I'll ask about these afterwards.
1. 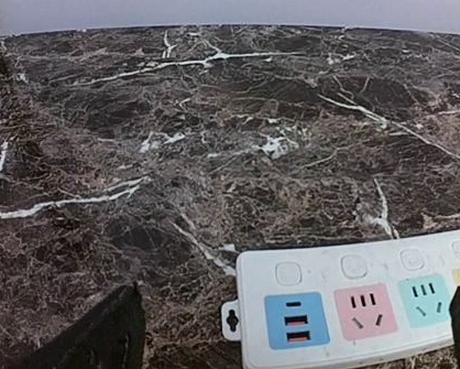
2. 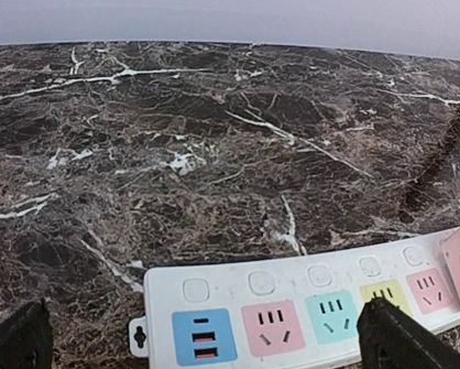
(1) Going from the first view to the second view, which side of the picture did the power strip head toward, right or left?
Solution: Left
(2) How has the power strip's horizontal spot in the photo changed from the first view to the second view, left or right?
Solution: Left
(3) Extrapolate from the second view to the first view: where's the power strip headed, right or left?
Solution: Right
